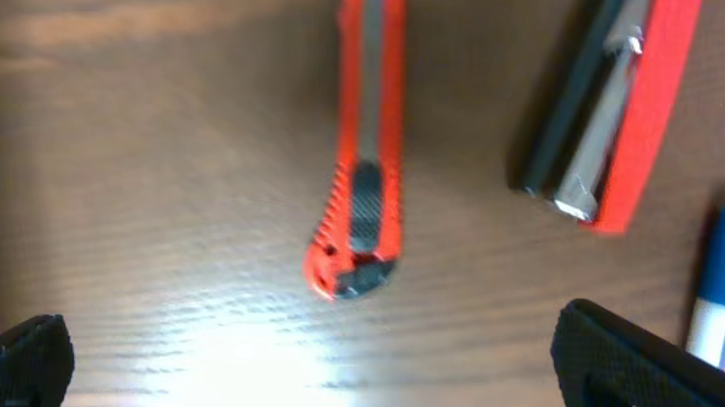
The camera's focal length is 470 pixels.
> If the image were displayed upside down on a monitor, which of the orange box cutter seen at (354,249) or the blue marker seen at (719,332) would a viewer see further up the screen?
the blue marker
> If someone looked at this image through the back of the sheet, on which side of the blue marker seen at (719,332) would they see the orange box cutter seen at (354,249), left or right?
right
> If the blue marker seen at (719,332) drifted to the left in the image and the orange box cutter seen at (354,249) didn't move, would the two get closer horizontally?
yes
